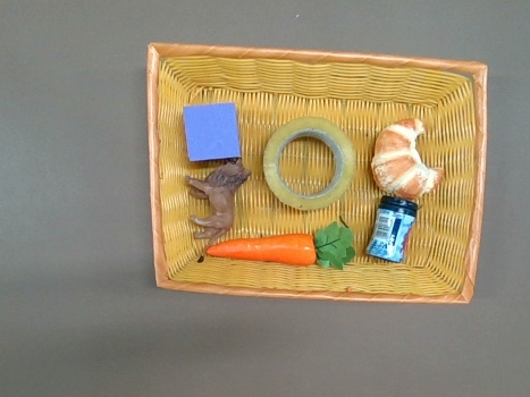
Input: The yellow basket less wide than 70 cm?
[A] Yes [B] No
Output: [A]
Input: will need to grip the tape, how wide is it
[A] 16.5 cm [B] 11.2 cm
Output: [B]
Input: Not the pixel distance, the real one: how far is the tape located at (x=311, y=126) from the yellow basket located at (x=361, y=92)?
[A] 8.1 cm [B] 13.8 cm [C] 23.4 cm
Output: [A]
